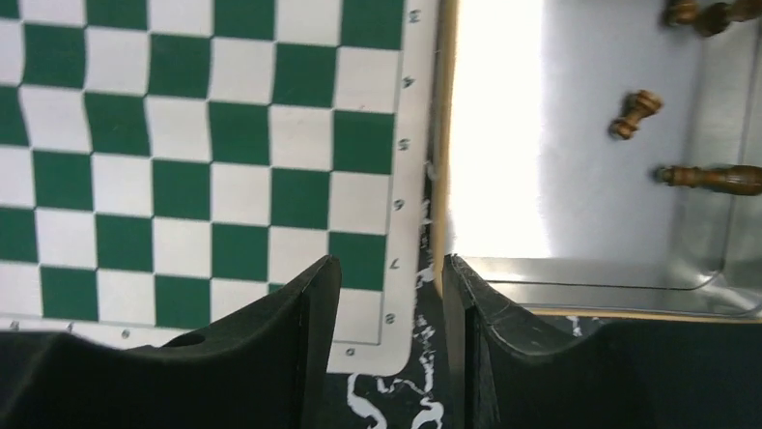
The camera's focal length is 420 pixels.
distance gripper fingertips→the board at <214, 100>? About 170 mm.
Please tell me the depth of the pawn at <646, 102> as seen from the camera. About 231 mm.
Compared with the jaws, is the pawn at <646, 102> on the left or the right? Right.
